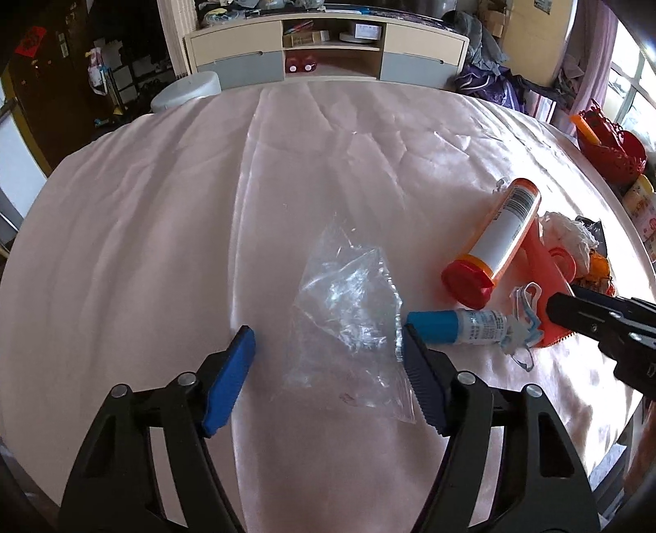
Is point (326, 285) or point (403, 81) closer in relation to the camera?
point (326, 285)

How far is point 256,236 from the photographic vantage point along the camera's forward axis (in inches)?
5.90

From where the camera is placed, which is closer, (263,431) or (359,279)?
(263,431)

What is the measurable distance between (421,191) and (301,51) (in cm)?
141.2

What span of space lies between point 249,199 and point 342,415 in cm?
14.5

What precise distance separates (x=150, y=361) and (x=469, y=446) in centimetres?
14.9

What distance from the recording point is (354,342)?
0.121 m

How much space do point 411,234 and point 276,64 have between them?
51.96 inches

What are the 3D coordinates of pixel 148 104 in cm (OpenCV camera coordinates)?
(-115.0, -101.5, 105.4)

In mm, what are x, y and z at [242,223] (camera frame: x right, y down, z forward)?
(-55, -26, 155)

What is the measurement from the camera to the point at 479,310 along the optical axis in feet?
0.379

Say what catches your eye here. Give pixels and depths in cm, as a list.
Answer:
- tabletop (144, 246): 14.5 cm

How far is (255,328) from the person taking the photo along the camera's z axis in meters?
0.122

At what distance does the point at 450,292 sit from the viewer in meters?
0.129

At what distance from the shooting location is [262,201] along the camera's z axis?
0.540 ft

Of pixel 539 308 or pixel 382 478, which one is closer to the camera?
pixel 382 478

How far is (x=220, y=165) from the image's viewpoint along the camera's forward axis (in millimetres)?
187

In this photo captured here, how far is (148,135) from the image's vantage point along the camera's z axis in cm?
23.0
